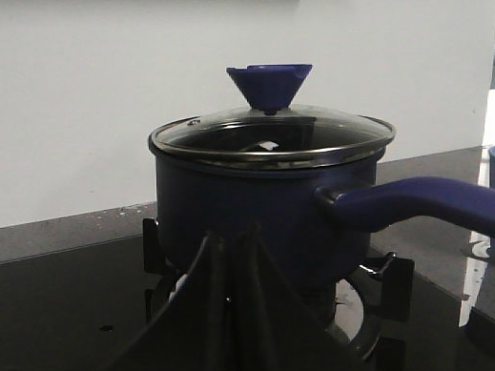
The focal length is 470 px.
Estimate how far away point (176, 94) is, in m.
0.576
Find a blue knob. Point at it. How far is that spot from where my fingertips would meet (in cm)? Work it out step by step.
Where the fingertips would meet: pixel (230, 269), depth ≈ 11.6 cm
Blue knob: pixel (268, 83), depth ≈ 30.7 cm
Ahead = object depth - fingertip depth = 30.7 - 11.6 = 19.1 cm
Right of the fingertips ≈ 2.4 cm
Down from the fingertips ≈ -6.7 cm
Straight-line distance = sqrt(ahead^2 + right^2 + down^2) = sqrt(19.1^2 + 2.4^2 + (-6.7)^2) = 20.4 cm
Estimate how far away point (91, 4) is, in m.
0.512
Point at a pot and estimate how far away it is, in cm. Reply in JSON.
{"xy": [241, 201], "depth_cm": 27.0}
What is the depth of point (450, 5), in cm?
75.0
